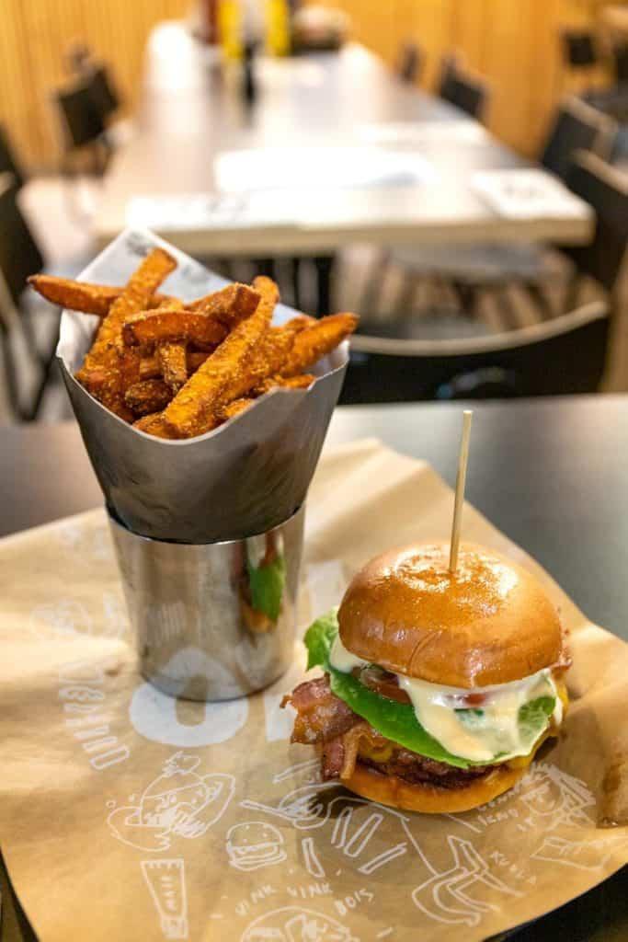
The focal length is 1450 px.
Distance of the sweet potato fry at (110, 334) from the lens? 62.4 centimeters
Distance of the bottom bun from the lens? 58.4 centimeters
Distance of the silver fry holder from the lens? 58.5 centimeters
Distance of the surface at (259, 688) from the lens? 65.5 centimeters
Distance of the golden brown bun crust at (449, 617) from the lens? 58.7 centimeters
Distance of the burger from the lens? 58.2 centimeters
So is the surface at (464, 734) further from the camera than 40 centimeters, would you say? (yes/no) yes
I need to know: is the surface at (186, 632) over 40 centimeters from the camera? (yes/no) yes
